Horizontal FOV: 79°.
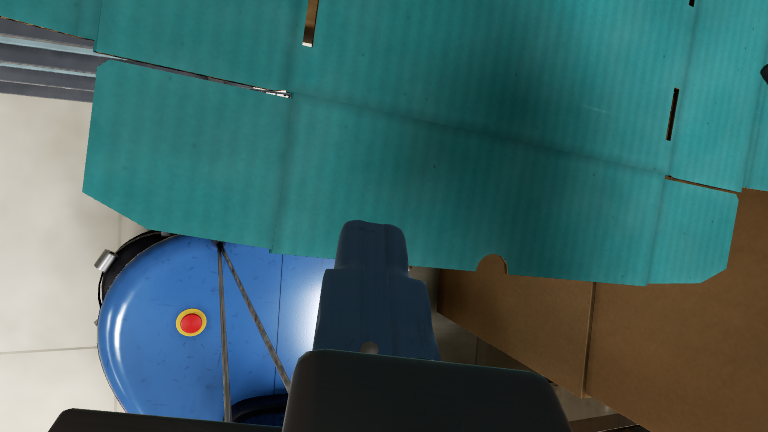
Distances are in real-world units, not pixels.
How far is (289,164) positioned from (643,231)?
0.231 meters

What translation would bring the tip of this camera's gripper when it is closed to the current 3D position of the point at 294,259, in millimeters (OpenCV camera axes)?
(-155, 64, 684)

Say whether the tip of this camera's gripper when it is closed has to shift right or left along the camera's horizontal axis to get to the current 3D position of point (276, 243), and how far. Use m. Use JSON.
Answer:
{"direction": "left", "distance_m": 0.044}

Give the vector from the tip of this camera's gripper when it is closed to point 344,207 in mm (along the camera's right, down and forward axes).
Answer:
(-14, -18, 70)

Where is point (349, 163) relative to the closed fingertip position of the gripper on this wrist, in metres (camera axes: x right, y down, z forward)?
(-0.011, -0.039, 0.069)

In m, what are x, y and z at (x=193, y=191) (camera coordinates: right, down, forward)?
(-0.082, -0.011, 0.202)

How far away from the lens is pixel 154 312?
765 mm

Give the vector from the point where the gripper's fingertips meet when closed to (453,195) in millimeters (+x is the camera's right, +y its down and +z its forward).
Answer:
(43, -25, 92)

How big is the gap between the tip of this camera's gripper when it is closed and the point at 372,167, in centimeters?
8.3

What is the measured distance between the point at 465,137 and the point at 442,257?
6.5 cm

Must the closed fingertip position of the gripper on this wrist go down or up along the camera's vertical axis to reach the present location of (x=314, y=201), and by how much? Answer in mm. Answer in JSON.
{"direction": "up", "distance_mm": 21}

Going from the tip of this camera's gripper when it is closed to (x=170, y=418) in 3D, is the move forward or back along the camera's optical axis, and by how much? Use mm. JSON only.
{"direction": "back", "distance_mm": 91}

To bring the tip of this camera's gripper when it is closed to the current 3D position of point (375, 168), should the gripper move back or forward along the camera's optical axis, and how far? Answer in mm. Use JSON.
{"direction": "forward", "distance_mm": 74}

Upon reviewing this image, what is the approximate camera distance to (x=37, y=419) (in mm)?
952

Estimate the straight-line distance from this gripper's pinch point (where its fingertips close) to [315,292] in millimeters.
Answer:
726

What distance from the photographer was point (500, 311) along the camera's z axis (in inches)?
39.66

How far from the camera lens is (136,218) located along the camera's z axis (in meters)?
0.195

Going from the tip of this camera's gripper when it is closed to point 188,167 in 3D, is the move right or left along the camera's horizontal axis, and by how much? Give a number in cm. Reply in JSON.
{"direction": "left", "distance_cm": 7.8}

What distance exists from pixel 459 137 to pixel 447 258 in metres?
0.065

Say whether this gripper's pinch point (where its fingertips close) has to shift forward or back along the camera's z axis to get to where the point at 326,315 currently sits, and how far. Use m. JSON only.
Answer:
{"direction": "back", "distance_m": 0.051}
